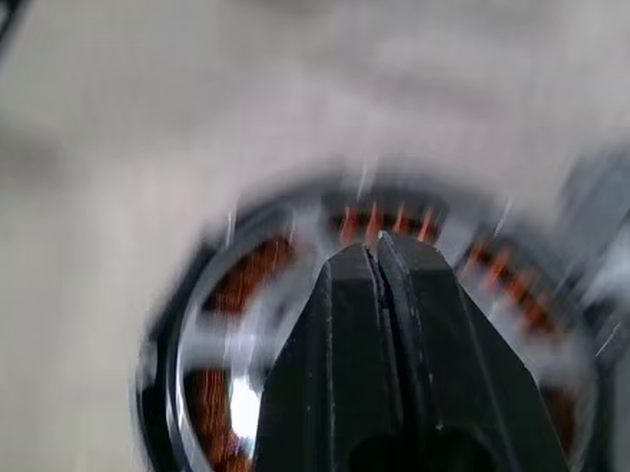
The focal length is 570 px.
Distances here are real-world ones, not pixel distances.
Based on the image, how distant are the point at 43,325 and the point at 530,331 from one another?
0.115 meters

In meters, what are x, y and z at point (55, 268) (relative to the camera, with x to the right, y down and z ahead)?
(-0.070, 0.009, 0.154)

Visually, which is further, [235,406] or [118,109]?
[118,109]

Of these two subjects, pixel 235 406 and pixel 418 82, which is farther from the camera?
pixel 418 82

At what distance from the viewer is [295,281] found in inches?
4.66

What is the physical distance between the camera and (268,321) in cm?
11.3

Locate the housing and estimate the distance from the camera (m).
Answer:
[232,405], 0.104 m

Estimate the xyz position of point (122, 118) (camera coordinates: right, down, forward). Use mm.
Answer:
(-64, -39, 189)

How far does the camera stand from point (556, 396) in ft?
0.343

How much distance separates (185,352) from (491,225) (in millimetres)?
69

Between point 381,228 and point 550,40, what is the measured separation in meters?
0.134

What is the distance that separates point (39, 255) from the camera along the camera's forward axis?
0.515ft

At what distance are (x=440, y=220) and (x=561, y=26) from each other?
0.454 feet

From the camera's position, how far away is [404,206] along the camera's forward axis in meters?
0.125

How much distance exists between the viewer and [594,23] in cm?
21.5

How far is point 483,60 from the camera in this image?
0.203m

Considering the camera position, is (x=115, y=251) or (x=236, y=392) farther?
(x=115, y=251)

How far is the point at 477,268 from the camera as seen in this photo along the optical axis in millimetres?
119
